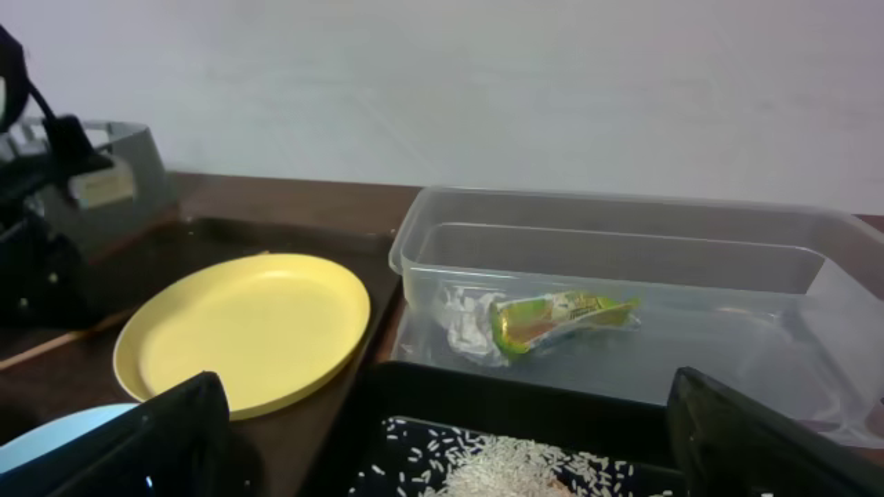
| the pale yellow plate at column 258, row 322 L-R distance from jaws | Left 148 mm |
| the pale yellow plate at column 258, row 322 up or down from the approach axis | Down |
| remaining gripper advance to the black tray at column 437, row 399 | 142 mm |
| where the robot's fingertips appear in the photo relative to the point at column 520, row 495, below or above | Above |
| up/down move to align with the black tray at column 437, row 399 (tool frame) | Down 131 mm |
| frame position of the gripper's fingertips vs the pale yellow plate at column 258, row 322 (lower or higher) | Lower |
